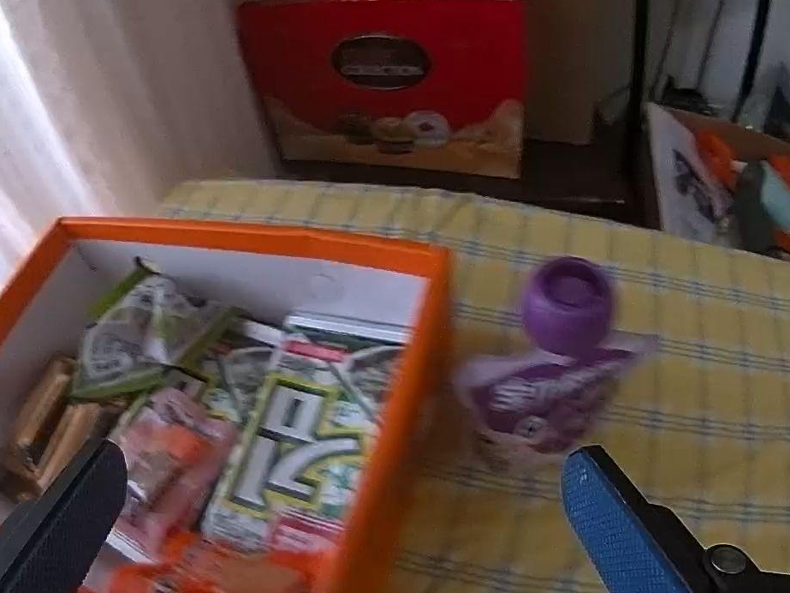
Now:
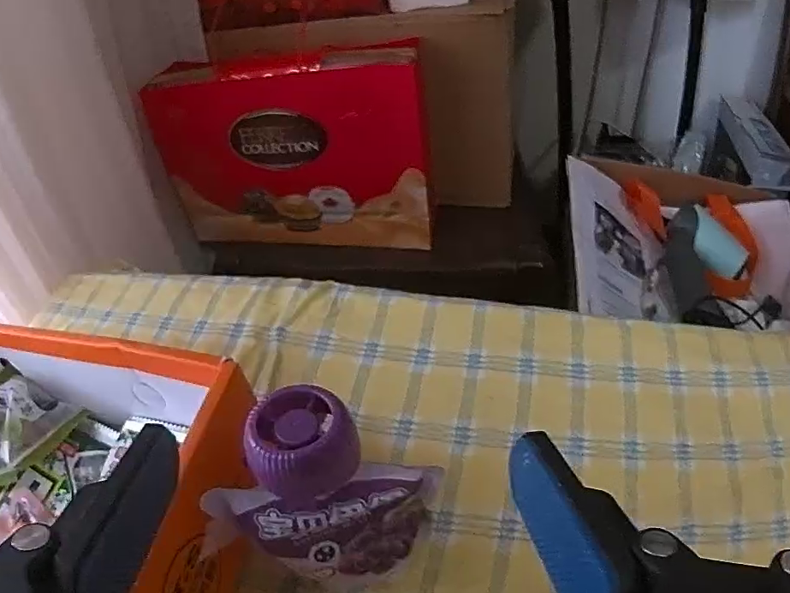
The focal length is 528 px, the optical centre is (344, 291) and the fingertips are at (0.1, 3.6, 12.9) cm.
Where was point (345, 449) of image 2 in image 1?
[606, 315]
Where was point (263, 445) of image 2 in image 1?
[550, 302]
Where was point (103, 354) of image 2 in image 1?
[285, 243]
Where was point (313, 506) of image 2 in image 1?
[554, 373]
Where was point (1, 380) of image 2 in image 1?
[136, 280]
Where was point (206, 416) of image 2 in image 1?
[431, 301]
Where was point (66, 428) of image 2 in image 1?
[217, 326]
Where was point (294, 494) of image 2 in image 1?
[573, 351]
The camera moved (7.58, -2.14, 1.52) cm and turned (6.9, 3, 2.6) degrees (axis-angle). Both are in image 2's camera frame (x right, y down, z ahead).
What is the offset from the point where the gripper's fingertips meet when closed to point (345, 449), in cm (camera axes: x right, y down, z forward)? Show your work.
In image 1: (606, 315)
Lens distortion: too large to triangulate
Depth by eye ~ 13.6 cm
Right of the camera = (x - centre x) * depth / focal length = (345 - 344) * 13.6 / 528 = 0.0 cm
Down from the camera = (y - centre y) * depth / focal length = (449 - 291) * 13.6 / 528 = 4.1 cm
Offset = (right, down, depth) - fingertips = (0.0, 4.1, 13.6) - (0.1, 3.6, 12.9) = (-0.1, 0.5, 0.7) cm
Is that point where the fingertips would close? maybe
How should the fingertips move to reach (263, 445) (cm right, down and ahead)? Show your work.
In image 1: (550, 302)
Lens distortion: small
With the camera's turn undone = (550, 302) rotated by (-6.9, -3, -2.6) degrees = (522, 357)
Shift in x = 522 - 263 = 259 px
Pixels from centre = 522 - 344 = 178 px
Depth = (focal length * move right - pixels from centre * move ahead) / shift = (528 * 7.58 - 178 * 1.52) / 259 = (4002.24 - 270.56) / 259 = 3731.68 / 259 = 14.4 cm
Right of the camera = (x - centre x) * depth / focal length = (263 - 344) * 14.4 / 528 = -2.2 cm
Down from the camera = (y - centre y) * depth / focal length = (445 - 291) * 14.4 / 528 = 4.2 cm
Offset = (right, down, depth) - fingertips = (-2.2, 4.2, 14.4) - (0.1, 3.6, 12.9) = (-2.3, 0.6, 1.5) cm
Is that point where the fingertips would close? maybe
